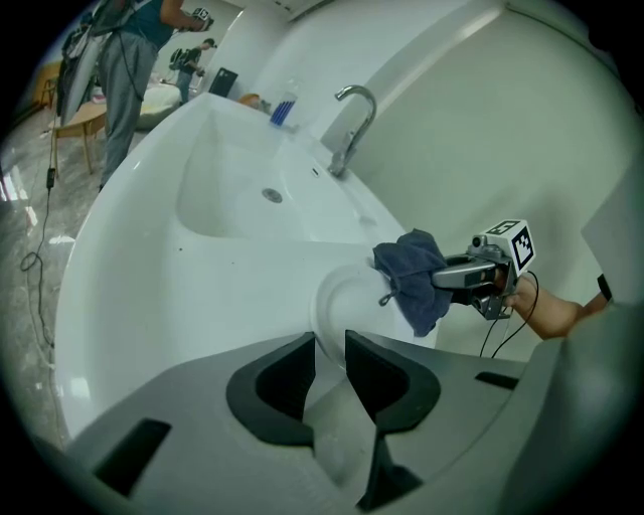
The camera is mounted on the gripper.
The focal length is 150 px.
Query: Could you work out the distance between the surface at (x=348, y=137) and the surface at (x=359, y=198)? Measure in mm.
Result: 195 mm.
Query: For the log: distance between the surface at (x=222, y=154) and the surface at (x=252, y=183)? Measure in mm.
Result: 162 mm.
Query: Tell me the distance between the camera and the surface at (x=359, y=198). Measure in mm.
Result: 454 mm.
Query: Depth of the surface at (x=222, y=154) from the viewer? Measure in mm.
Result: 387 mm.
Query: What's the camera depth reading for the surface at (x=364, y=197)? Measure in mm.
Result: 450 mm.
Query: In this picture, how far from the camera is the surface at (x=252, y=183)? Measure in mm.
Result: 411 mm.
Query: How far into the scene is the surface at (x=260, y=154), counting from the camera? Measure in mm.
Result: 519 mm.
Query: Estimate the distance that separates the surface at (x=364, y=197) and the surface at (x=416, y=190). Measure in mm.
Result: 254 mm.
